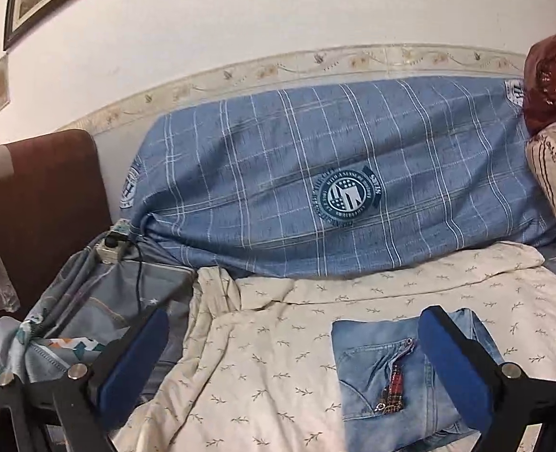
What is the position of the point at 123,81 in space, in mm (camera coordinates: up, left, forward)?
(531, 576, 884)

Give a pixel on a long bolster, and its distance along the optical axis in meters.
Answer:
(341, 177), 0.650 meters

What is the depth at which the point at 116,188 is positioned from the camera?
3.366ft

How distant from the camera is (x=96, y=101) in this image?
91.3 cm

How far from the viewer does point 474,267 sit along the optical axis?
507 mm

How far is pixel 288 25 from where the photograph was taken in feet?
2.607

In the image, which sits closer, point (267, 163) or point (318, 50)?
point (267, 163)

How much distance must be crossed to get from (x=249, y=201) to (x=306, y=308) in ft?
0.915

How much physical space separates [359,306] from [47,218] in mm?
887

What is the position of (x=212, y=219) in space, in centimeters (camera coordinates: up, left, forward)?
(1.5, 15.2, 67.3)

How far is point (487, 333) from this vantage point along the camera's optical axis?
0.327 metres

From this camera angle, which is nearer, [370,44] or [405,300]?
[405,300]

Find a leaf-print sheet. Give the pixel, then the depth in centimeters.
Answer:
[255,398], 36.9 centimeters

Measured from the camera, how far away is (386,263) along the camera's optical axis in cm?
58.3

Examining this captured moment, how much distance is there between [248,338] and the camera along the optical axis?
1.669ft

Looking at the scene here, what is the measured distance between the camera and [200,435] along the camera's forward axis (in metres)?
0.319

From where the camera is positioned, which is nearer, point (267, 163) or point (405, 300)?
point (405, 300)

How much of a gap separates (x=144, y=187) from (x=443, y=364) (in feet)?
2.376

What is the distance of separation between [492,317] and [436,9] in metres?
1.000
